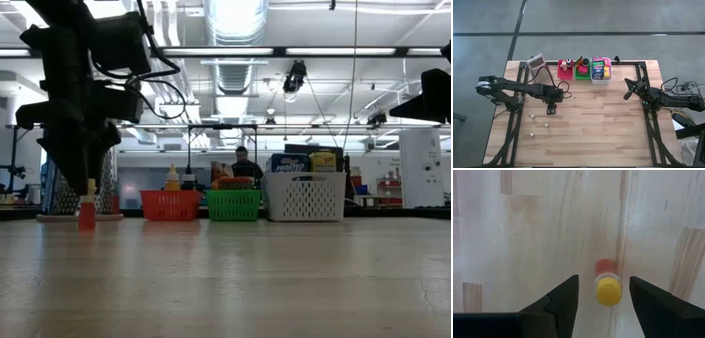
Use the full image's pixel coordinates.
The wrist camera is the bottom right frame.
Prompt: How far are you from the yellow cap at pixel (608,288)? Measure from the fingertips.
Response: It's 20 mm.

